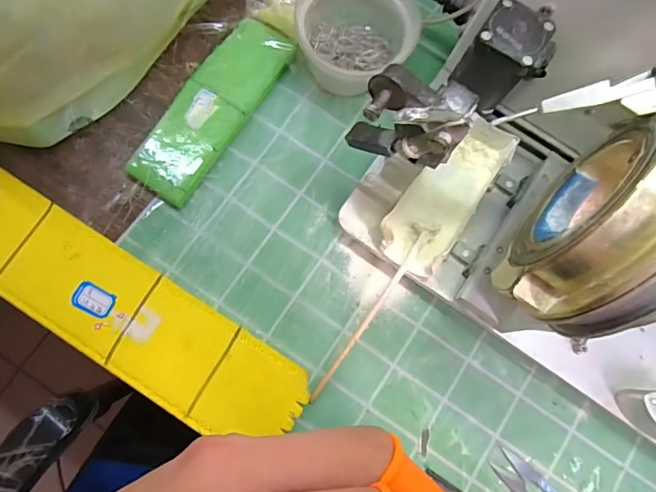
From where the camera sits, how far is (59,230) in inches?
12.50

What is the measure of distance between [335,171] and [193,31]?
0.186 meters

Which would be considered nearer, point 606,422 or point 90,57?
point 90,57

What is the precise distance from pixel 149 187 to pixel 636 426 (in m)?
0.420

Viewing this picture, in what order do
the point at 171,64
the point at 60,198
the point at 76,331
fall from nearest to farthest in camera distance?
the point at 76,331, the point at 60,198, the point at 171,64

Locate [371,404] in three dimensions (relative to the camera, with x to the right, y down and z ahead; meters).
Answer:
(0.032, 0.125, 0.335)

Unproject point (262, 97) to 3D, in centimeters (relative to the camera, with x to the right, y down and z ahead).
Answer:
(-6.0, -12.9, 38.6)

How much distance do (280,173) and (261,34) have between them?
0.422 feet

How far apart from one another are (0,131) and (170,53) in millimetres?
157

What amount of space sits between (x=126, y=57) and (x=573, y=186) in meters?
0.336

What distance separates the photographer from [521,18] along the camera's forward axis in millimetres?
312

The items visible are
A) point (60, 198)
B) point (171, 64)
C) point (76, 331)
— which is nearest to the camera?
point (76, 331)

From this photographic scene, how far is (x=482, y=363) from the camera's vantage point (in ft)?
1.176

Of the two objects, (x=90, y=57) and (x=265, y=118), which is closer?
(x=90, y=57)

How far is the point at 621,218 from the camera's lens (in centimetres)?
19.4

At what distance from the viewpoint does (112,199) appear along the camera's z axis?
34.6 centimetres

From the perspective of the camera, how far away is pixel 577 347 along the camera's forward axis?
0.348 m

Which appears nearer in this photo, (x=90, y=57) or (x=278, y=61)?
(x=90, y=57)

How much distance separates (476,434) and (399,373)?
75mm

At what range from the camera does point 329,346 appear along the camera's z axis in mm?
343

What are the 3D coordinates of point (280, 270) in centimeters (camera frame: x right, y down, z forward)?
(-4.1, 2.1, 35.4)

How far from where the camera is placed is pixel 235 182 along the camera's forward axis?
1.198 ft

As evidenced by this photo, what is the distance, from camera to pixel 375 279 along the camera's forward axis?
1.189 feet
